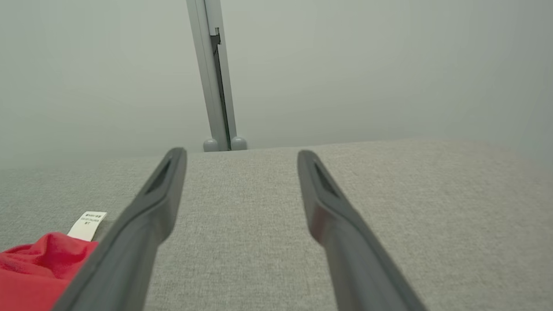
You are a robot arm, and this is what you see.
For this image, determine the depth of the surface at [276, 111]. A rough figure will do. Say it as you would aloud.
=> six hundred fifty-seven millimetres
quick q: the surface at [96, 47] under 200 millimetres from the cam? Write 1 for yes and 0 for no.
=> 0
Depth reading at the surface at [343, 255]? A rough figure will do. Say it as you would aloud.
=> seventy-five millimetres
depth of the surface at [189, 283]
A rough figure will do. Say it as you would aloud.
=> two hundred eleven millimetres
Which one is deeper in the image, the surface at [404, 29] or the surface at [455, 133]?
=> the surface at [455, 133]
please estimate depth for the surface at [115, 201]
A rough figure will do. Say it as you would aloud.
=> two hundred ninety-nine millimetres
